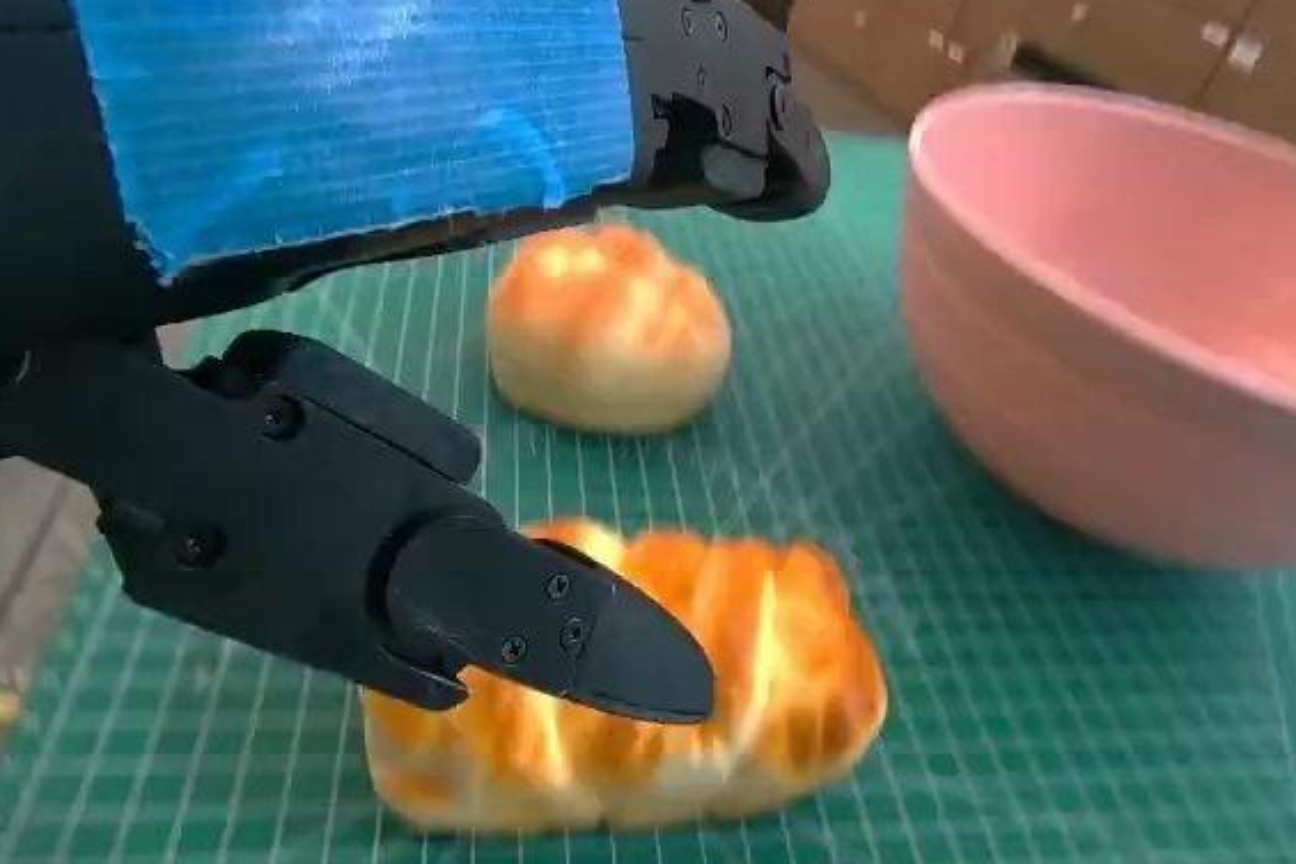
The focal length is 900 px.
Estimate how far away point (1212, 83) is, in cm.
171.2
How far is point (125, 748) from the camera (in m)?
0.19
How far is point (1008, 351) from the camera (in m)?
0.24
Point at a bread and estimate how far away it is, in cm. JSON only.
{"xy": [606, 333], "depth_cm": 26.5}
